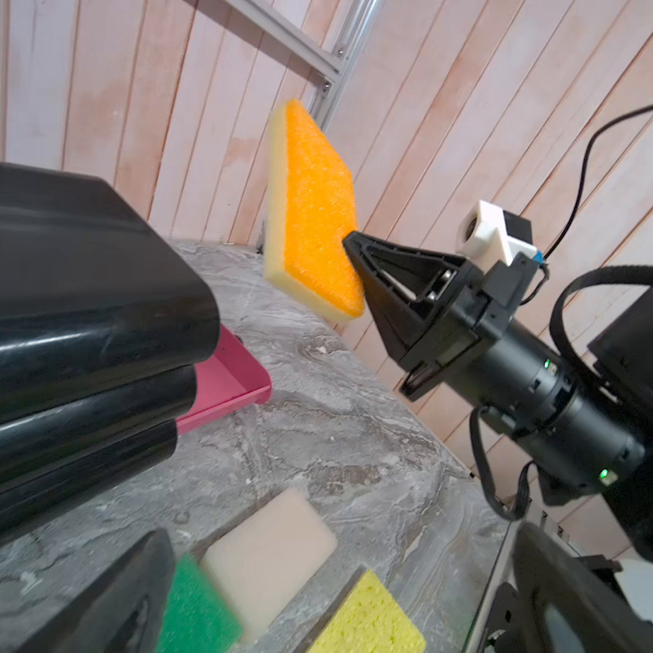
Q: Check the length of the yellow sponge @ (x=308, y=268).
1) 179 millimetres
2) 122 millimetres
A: 2
